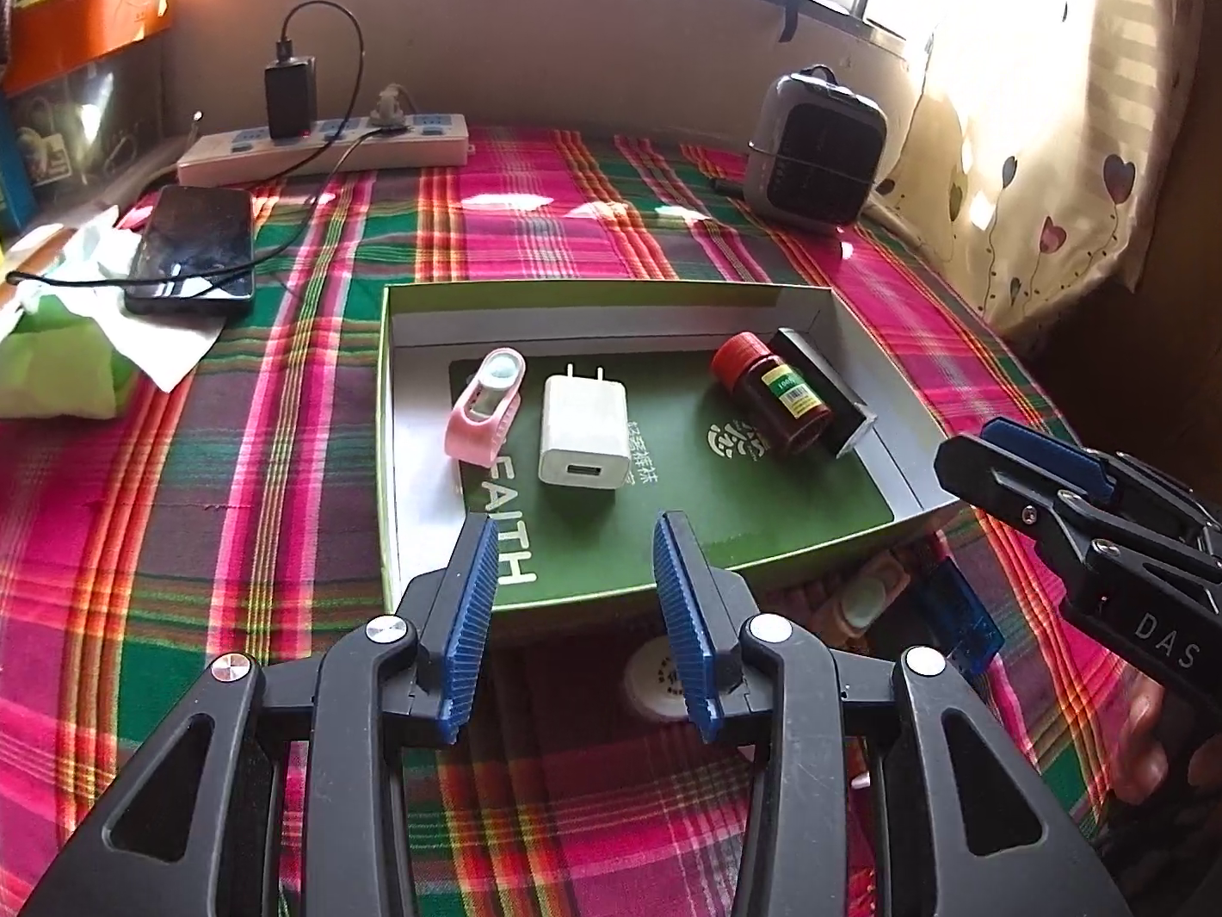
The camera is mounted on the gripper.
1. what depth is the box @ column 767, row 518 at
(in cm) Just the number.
20.0
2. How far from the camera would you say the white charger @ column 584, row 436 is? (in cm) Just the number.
19.0
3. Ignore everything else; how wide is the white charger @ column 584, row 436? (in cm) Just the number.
3.2
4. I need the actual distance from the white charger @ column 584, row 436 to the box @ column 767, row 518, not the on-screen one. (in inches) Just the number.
3.3
